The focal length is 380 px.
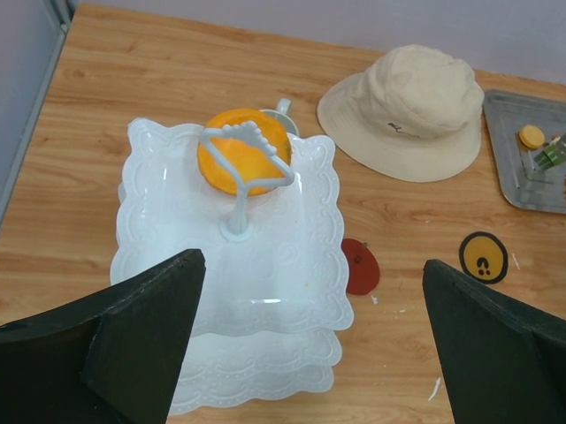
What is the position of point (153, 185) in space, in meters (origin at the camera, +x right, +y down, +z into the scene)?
(-0.084, -0.018, 0.256)

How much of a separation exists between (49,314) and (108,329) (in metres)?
0.015

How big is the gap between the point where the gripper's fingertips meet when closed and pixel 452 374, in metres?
0.062

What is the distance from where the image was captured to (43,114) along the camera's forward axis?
566 millimetres

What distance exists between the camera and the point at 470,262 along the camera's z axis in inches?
22.06

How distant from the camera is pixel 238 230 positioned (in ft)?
0.834

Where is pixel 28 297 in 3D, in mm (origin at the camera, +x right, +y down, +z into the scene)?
(-296, 100, 466)

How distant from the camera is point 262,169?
25.1 centimetres

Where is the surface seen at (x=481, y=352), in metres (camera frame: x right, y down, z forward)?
(0.050, 0.036, 0.091)

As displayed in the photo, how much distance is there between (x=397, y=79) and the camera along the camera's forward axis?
534 millimetres

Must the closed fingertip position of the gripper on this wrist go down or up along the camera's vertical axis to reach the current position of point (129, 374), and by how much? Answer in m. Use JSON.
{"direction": "down", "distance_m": 0.019}

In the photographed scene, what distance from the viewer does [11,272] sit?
0.475 meters

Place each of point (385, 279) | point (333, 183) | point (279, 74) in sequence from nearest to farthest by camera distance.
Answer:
point (333, 183), point (385, 279), point (279, 74)

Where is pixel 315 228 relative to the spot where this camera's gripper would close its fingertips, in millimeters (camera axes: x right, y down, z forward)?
(11, -9, 121)

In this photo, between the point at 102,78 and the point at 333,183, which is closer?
the point at 333,183

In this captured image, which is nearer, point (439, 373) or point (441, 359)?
point (441, 359)

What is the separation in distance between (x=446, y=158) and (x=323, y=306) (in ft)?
1.555

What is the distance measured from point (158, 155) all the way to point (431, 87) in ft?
1.376

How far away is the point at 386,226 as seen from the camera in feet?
1.864

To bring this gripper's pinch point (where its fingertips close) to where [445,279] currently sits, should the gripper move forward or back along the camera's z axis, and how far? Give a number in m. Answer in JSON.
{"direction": "back", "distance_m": 0.030}

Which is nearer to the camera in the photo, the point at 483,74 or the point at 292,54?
the point at 292,54

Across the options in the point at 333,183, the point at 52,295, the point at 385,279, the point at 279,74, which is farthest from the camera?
the point at 279,74

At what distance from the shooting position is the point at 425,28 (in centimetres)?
66.5

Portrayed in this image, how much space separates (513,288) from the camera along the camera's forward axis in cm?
55.4

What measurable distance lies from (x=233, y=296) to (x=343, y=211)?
355mm

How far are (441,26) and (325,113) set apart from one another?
0.276 metres

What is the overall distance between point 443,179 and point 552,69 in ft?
1.259
